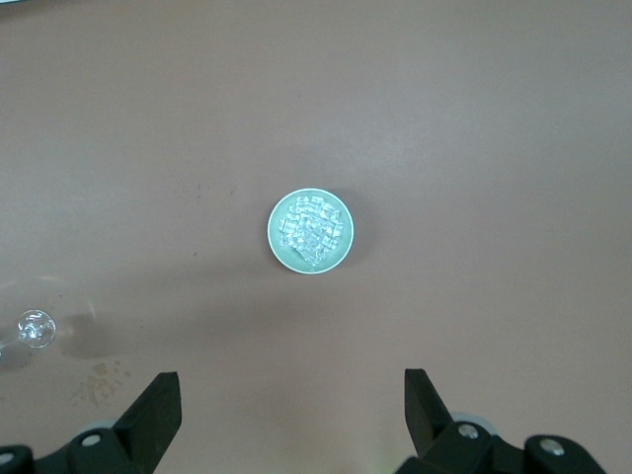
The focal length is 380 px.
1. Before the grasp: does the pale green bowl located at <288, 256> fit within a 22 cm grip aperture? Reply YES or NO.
YES
